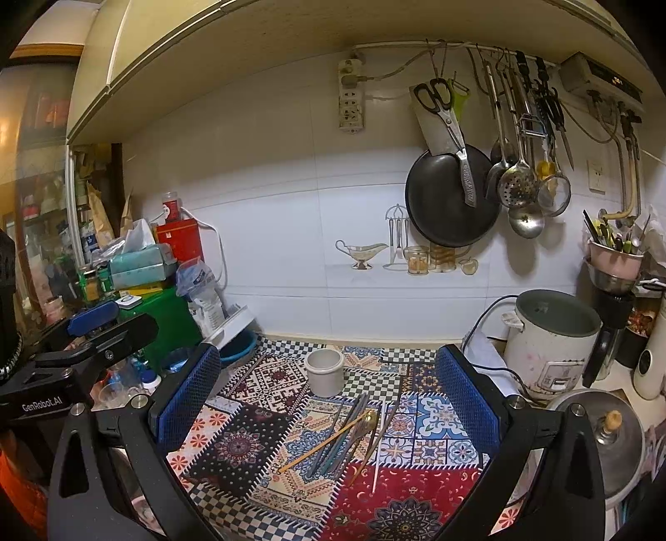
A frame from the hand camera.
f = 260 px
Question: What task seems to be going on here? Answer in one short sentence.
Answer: The gripper seems to be about to pick up the utensils on the cloth, perhaps to put them in the cup.

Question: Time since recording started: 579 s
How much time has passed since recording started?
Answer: 579 seconds

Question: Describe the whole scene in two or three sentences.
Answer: An open two-jaw gripper with blue pads faces a kitchen counter covered with a patchwork-patterned cloth, where a light-coloured cup stands behind a loose pile of utensils. Scissors, a dark round pan, ladles and strainers hang against a white tiled wall. Boxes and bags crowd the left side, and a cooker and a lidded pot sit on the right.

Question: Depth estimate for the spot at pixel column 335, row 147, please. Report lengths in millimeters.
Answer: Measured from the camera, the spot at pixel column 335, row 147 is 577 millimeters away.

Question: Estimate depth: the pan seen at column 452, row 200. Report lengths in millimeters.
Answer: The distance between the lens and the pan seen at column 452, row 200 is 476 millimeters.

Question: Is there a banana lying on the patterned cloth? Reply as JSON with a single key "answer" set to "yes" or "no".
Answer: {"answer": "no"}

